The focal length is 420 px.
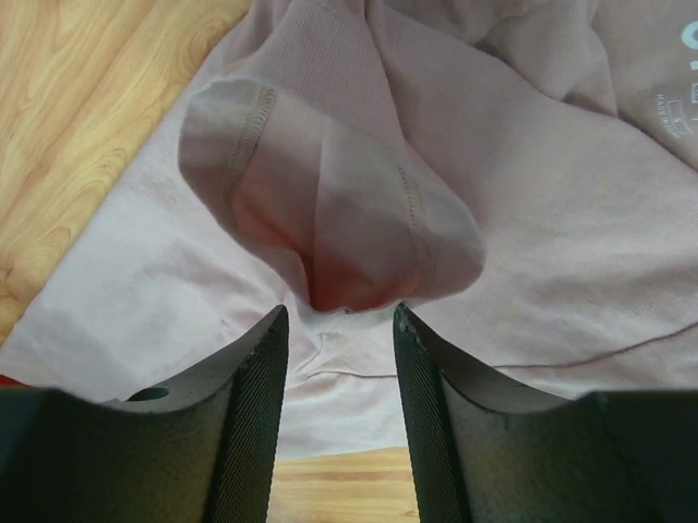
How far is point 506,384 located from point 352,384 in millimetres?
179

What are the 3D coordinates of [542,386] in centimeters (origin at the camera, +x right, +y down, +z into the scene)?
(9.5, 6.1, 20.2)

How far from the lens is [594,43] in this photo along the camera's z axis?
4.37 inches

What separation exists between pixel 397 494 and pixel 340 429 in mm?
97

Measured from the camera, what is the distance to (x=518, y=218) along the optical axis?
146 mm

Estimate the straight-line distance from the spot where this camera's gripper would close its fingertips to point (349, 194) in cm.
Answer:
4.3

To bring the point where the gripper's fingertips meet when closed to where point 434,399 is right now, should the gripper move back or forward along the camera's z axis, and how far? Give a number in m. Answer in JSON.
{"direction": "back", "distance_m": 0.061}

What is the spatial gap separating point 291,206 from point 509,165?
7.9 cm

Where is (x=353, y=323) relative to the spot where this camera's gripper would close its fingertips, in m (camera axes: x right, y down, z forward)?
(0.005, 0.005, 0.023)

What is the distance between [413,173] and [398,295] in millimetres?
52

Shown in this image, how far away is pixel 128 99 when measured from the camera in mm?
180

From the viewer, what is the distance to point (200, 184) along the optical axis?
0.151 m

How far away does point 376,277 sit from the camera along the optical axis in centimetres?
16.7

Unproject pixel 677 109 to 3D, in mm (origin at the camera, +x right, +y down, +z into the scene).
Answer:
(93, -42, 116)

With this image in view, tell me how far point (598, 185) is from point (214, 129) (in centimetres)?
12.6

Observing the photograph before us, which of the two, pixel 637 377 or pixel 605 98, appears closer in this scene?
pixel 605 98

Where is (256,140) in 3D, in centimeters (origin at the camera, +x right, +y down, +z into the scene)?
(-3.1, -4.2, 14.8)

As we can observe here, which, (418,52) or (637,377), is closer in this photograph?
(418,52)

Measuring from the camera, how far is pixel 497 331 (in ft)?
0.616

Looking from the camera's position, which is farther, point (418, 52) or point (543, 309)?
point (543, 309)

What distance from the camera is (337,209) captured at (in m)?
0.154

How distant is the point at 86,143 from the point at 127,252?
0.216 feet

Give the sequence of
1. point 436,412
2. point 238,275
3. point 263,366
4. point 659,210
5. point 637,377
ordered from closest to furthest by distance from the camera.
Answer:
1. point 436,412
2. point 263,366
3. point 659,210
4. point 637,377
5. point 238,275

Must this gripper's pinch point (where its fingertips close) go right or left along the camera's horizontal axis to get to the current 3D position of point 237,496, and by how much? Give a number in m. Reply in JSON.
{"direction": "left", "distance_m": 0.020}

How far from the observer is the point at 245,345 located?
0.349 ft

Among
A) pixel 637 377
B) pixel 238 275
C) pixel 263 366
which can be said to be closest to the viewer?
pixel 263 366

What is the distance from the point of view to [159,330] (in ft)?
0.951
